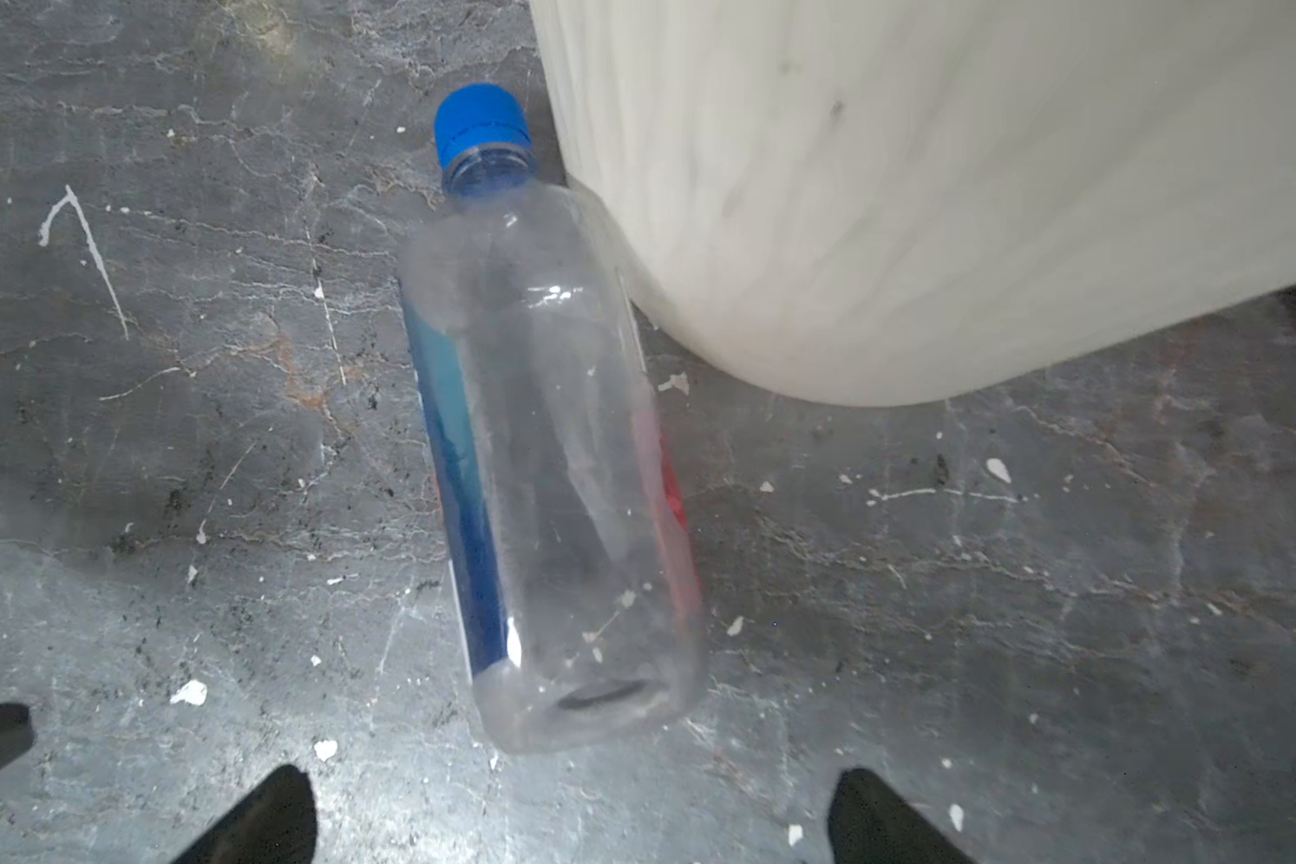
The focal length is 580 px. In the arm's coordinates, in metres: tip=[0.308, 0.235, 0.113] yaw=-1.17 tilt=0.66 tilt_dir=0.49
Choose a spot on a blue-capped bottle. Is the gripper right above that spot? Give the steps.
Blue-capped bottle: pixel (573, 577)
Where the gripper would land: (589, 680)
Error right in the picture ≈ -0.002 m
Error up in the picture ≈ 0.032 m
Picture right, in the arm's axes = (cos(yaw), sin(yaw)) = (cos(-1.17), sin(-1.17)) = (0.390, -0.921)
Picture up, in the arm's axes = (-sin(yaw), cos(yaw)) = (0.921, 0.390)
Move = error right × picture right + error up × picture up = -0.002 × (0.390, -0.921) + 0.032 × (0.921, 0.390) = (0.029, 0.014) m
Goal = tip + move = (0.308, 0.235) + (0.029, 0.014) = (0.337, 0.249) m
Length of the move = √(0.029² + 0.014²) = 0.032 m
Lined up (within 0.02 m)? 0.032 ≥ 0.02, so no
